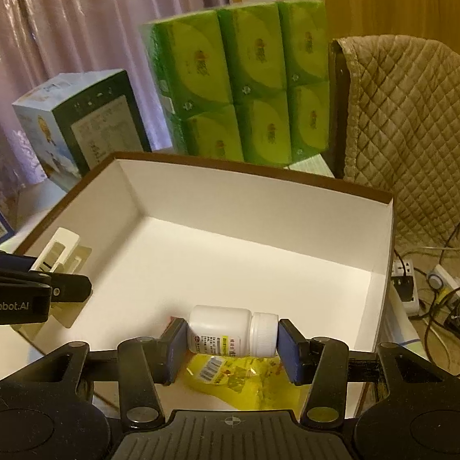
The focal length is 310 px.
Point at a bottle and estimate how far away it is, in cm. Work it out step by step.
Pixel: (231, 332)
Edge pixels: (230, 357), (234, 308)
Size in the image = √((234 - 230)² + (357 - 308)²) = 49 px
Physical size ≈ 2.3 cm
Distance from the camera = focal length × physical size / size in the image = 310 × 2.3 / 49 = 14.6 cm
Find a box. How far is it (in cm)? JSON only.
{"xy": [76, 118], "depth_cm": 34.2}
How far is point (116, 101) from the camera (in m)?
0.376
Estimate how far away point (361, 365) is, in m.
0.084
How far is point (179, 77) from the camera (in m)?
0.324
